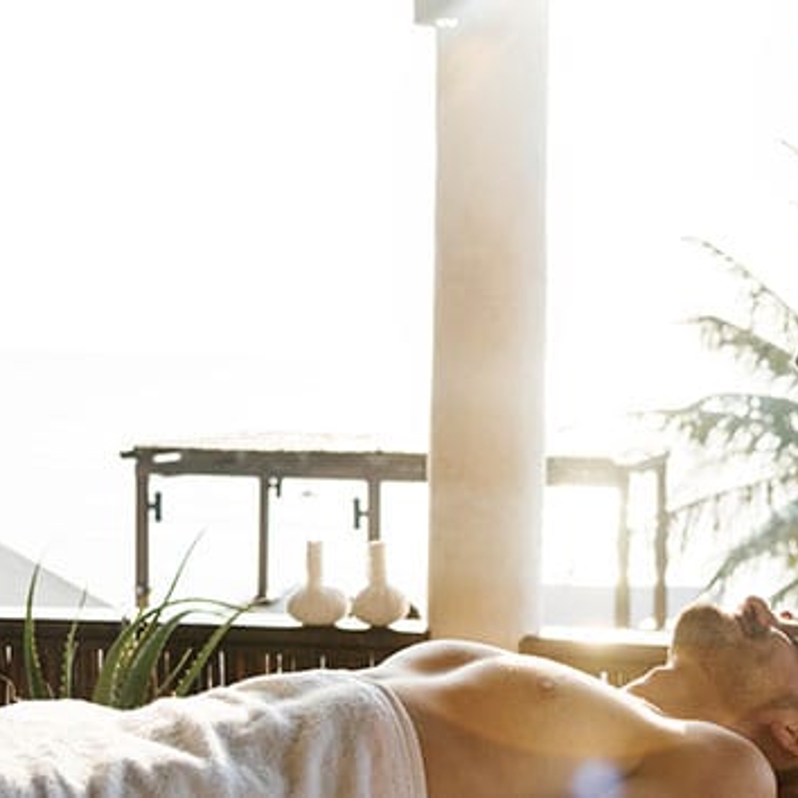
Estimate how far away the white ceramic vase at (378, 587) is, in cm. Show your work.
Endpoints: (379, 540), (379, 628)
Actual size ~ 18.9 cm
Size in the image = 628 - 540 = 88 px
Focal length ~ 1800 px
Distance from the camera = focal length * actual size / size in the image = 1800 * 18.9 / 88 = 386.6 cm
